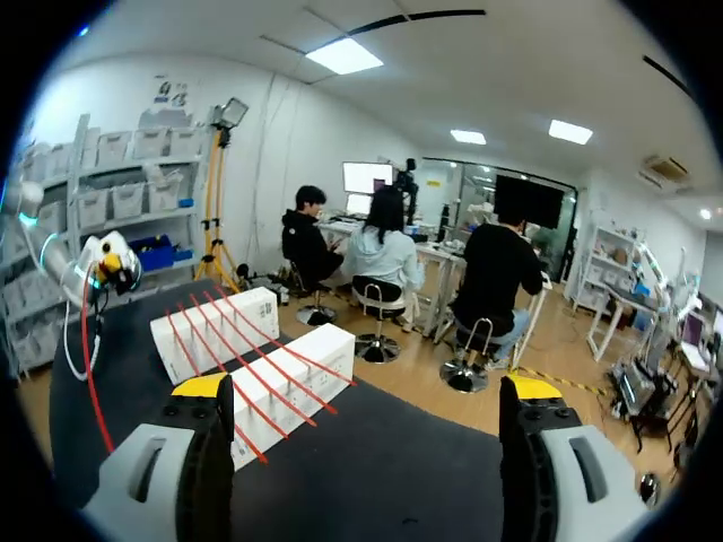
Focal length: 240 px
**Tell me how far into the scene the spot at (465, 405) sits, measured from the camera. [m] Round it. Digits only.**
1.28

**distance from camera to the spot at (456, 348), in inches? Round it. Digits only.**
73

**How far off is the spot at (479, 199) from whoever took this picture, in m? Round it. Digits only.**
5.11

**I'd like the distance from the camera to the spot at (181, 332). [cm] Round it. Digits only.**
31

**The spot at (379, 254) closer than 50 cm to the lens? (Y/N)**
N

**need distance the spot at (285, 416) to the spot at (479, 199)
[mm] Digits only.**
5971

